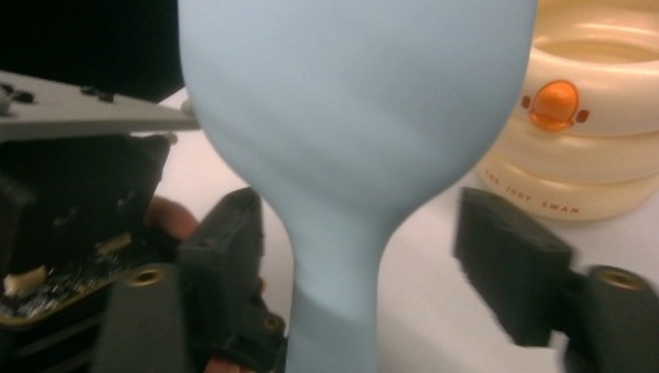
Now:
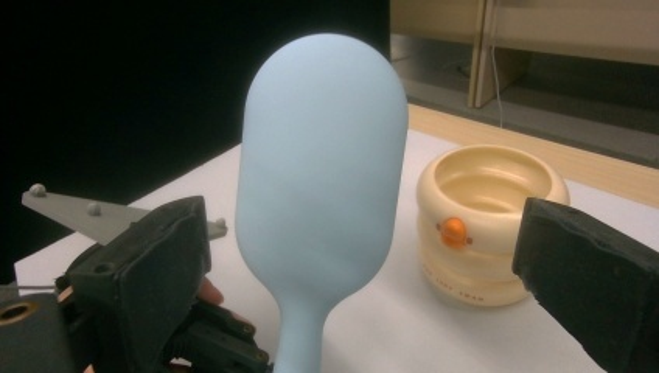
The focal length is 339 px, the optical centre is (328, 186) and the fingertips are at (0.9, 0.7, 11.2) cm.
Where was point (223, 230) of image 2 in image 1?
[191, 118]
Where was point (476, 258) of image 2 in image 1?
[581, 148]
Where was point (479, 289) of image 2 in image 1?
[576, 196]
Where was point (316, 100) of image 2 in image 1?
out of view
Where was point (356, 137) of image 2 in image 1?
out of view
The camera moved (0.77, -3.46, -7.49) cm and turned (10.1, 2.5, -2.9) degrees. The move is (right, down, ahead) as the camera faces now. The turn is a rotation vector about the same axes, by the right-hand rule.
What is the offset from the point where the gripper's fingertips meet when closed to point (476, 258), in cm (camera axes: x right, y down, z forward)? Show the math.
In image 1: (581, 148)
Lens distortion: small
With the camera's turn undone = (581, 148) rotated by (-10.1, -2.5, 2.9) degrees = (559, 220)
Parallax in x = 559 − 476 = 83 px
Pixels from centre = 559 − 328 = 231 px
Depth = (focal length × move right − pixels from centre × move ahead) ÷ parallax = (339 × 0.77 − 231 × (-7.49)) ÷ 83 = (261.03 − (-1730.19)) ÷ 83 = 1991.22 ÷ 83 = 24.0 cm
Right of the camera = (x − centre x) × depth ÷ focal length = (476 − 328) × 24.0 ÷ 339 = 10.5 cm
Down from the camera = (y − centre y) × depth ÷ focal length = (258 − 186) × 24.0 ÷ 339 = 5.1 cm
Offset = (right, down, depth) − fingertips = (10.5, 5.1, 24.0) − (0.9, 0.7, 11.2) = (9.6, 4.4, 12.8) cm
Would the fingertips close on that exact spot? no
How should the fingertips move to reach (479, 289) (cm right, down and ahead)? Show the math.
In image 1: (576, 196)
Lens distortion: small
With the camera's turn undone = (576, 196) rotated by (-10.1, -2.5, 2.9) degrees = (557, 268)
Parallax in x = 557 − 479 = 78 px
Pixels from centre = 557 − 328 = 229 px
Depth = (focal length × move right − pixels from centre × move ahead) ÷ parallax = (339 × 0.77 − 229 × (-7.49)) ÷ 78 = (261.03 − (-1715.21)) ÷ 78 = 1976.24 ÷ 78 = 25.3 cm
Right of the camera = (x − centre x) × depth ÷ focal length = (479 − 328) × 25.3 ÷ 339 = 11.3 cm
Down from the camera = (y − centre y) × depth ÷ focal length = (289 − 186) × 25.3 ÷ 339 = 7.7 cm
Offset = (right, down, depth) − fingertips = (11.3, 7.7, 25.3) − (0.9, 0.7, 11.2) = (10.4, 7.0, 14.1) cm
Would the fingertips close on that exact spot? no
